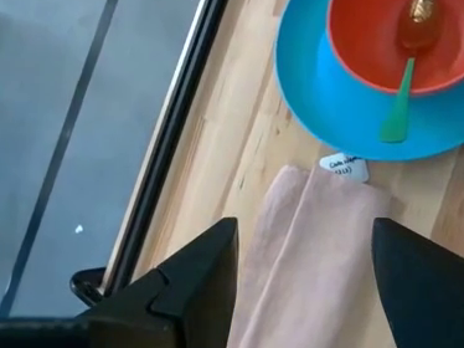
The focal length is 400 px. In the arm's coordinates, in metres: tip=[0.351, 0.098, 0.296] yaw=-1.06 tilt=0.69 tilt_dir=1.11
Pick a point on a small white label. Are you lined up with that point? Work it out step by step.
Small white label: pixel (344, 165)
Going straight down, the gripper lands at: (423, 247)
Gap right in the picture ≈ -0.073 m
Gap up in the picture ≈ 0.084 m
Picture right, in the arm's axes = (cos(yaw), sin(yaw)) = (cos(-1.06), sin(-1.06)) = (0.489, -0.872)
Picture up, in the arm's axes = (-sin(yaw), cos(yaw)) = (0.872, 0.489)
Move = gap right × picture right + gap up × picture up = -0.073 × (0.489, -0.872) + 0.084 × (0.872, 0.489) = (0.038, 0.105) m
New position = tip + move = (0.351, 0.098) + (0.038, 0.105) = (0.389, 0.203) m
Length of the move = √(0.038² + 0.105²) = 0.112 m
Lined up (within 0.02 m)? 0.112 ≥ 0.02, so no
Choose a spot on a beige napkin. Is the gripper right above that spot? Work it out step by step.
Beige napkin: pixel (303, 266)
Going straight down, the gripper lands at: (423, 247)
Gap right in the picture ≈ -0.120 m
Gap up in the picture ≈ -0.018 m
Picture right, in the arm's axes = (cos(yaw), sin(yaw)) = (cos(-1.06), sin(-1.06)) = (0.489, -0.872)
Picture up, in the arm's axes = (-sin(yaw), cos(yaw)) = (0.872, 0.489)
Move = gap right × picture right + gap up × picture up = -0.120 × (0.489, -0.872) + (-0.018) × (0.872, 0.489) = (-0.074, 0.096) m
New position = tip + move = (0.351, 0.098) + (-0.074, 0.096) = (0.277, 0.194) m
Length of the move = √((-0.074)² + 0.096²) = 0.121 m
Lined up (within 0.02 m)? 0.121 ≥ 0.02, so no
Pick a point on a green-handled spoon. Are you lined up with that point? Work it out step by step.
Green-handled spoon: pixel (407, 83)
Going straight down, the gripper lands at: (423, 247)
Gap right in the picture ≈ 0.004 m
Gap up in the picture ≈ 0.133 m
Picture right, in the arm's axes = (cos(yaw), sin(yaw)) = (cos(-1.06), sin(-1.06)) = (0.489, -0.872)
Picture up, in the arm's axes = (-sin(yaw), cos(yaw)) = (0.872, 0.489)
Move = gap right × picture right + gap up × picture up = 0.004 × (0.489, -0.872) + 0.133 × (0.872, 0.489) = (0.118, 0.062) m
New position = tip + move = (0.351, 0.098) + (0.118, 0.062) = (0.469, 0.160) m
Length of the move = √(0.118² + 0.062²) = 0.133 m
Lined up (within 0.02 m)? 0.133 ≥ 0.02, so no
